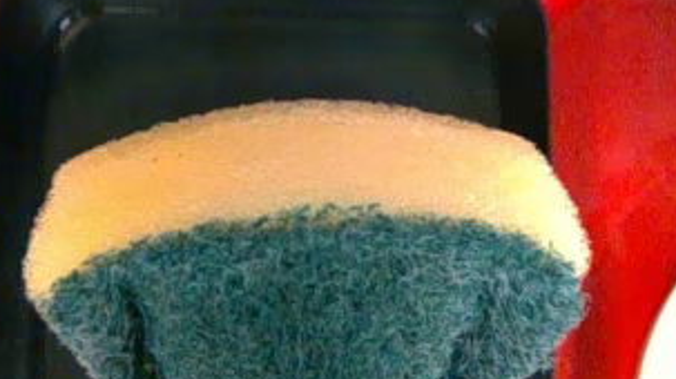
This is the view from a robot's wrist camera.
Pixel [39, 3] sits 0.257m from the camera.
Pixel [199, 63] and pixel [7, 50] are 0.070m apart.
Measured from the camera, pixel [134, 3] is 0.277m away.
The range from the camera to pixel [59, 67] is 0.277m.
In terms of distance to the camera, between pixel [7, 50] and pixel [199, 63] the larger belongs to pixel [199, 63].
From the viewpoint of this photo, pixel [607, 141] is 0.289m away.
